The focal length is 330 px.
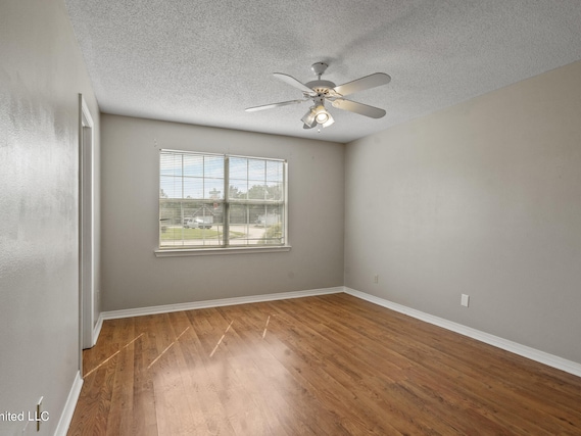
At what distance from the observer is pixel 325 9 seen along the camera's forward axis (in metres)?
2.13

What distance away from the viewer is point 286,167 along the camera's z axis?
5.31 meters

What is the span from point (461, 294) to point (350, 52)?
282 centimetres

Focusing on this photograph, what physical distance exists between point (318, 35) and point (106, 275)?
143 inches

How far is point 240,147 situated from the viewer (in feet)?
16.2

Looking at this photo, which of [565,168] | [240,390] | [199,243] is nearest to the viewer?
[240,390]

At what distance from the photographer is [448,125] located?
156 inches

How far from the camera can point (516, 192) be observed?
3.26m

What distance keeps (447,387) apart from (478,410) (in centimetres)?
31

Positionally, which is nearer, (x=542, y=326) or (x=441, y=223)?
(x=542, y=326)

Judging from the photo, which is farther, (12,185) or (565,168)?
(565,168)

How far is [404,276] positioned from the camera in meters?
4.53

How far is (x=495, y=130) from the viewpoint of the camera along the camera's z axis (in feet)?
11.3

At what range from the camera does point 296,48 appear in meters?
2.59

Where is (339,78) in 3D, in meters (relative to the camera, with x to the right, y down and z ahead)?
(0.46, -1.30, 3.12)

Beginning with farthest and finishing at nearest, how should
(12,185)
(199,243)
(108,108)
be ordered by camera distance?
(199,243) > (108,108) > (12,185)

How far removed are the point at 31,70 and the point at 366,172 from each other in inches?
179

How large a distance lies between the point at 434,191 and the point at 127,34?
357cm

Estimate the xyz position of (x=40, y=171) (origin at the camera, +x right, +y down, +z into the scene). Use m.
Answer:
(-1.11, -0.21, 1.47)

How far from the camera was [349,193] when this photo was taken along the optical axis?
5.66 metres

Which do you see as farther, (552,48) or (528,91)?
(528,91)

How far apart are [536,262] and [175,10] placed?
358 centimetres

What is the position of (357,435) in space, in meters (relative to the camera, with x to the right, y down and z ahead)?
(0.39, 1.27, 1.95)
